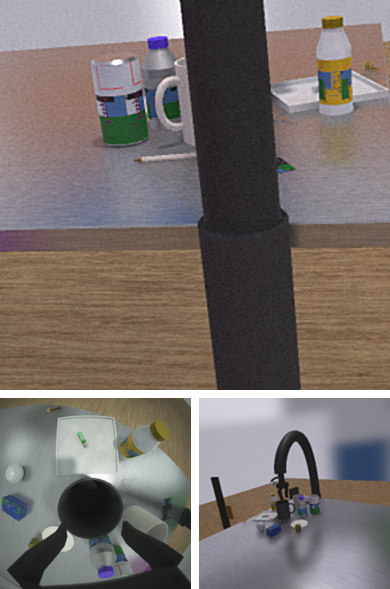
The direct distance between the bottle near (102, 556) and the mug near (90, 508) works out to 12 cm.
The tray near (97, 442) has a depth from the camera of 20 cm.
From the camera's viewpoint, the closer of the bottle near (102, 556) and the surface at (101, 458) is the bottle near (102, 556).
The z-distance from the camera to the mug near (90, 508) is 23 cm.
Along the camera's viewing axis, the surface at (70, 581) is 29 cm out.
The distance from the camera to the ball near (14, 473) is 15 cm.
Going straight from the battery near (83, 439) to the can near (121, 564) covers 32 cm.
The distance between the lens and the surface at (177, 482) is 25 cm.
